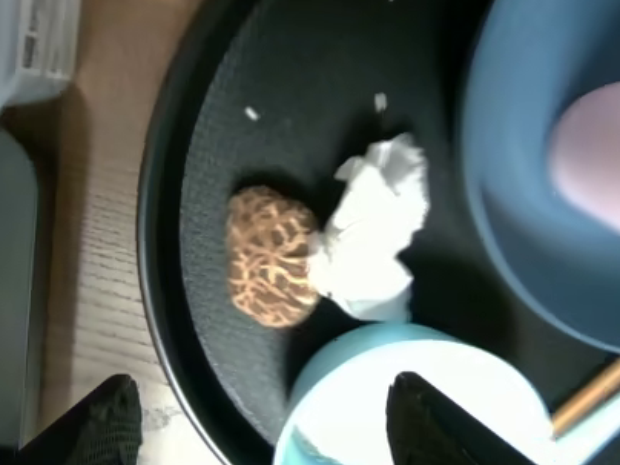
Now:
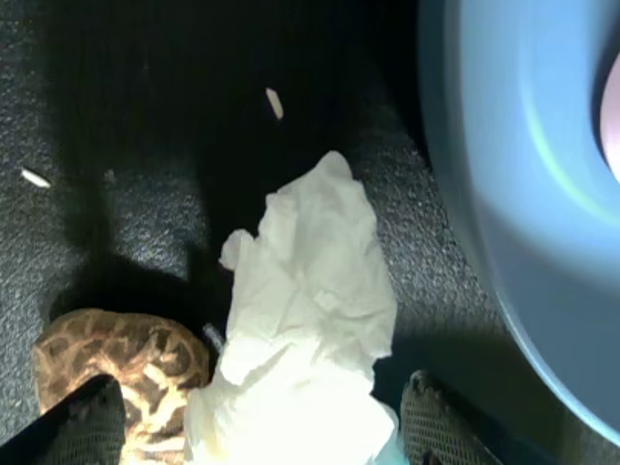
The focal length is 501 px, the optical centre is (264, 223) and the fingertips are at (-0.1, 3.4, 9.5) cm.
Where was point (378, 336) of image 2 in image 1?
[417, 220]
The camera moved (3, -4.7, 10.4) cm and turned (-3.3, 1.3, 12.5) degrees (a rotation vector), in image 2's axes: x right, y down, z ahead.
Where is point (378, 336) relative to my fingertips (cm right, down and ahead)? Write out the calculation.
Same point in image 1: (417, 220)
Lens distortion: small
Corrected for the turn = (417, 220) rotated by (3.3, -1.3, -12.5) degrees = (398, 160)
Disparity in y = 160 − 336 = -176 px
Pixels from centre = 160 − 223 = -63 px
Depth = (focal length × move down − pixels from centre × move ahead) ÷ disparity = (501 × (-4.7) − (-63) × 10.4) ÷ (-176) = (-2354.7 − (-655.2)) ÷ (-176) = -1699.5 ÷ (-176) = 9.7 cm
Right of the camera = (x − centre x) × depth ÷ focal length = (378 − 264) × 9.7 ÷ 501 = 2.2 cm
Down from the camera = (y − centre y) × depth ÷ focal length = (336 − 223) × 9.7 ÷ 501 = 2.2 cm
From the fingertips = (right, down, depth) − fingertips = (2.2, 2.2, 9.7) − (-0.1, 3.4, 9.5) = (2.3, -1.2, 0.2) cm
Would closing now pinch that exact spot? maybe
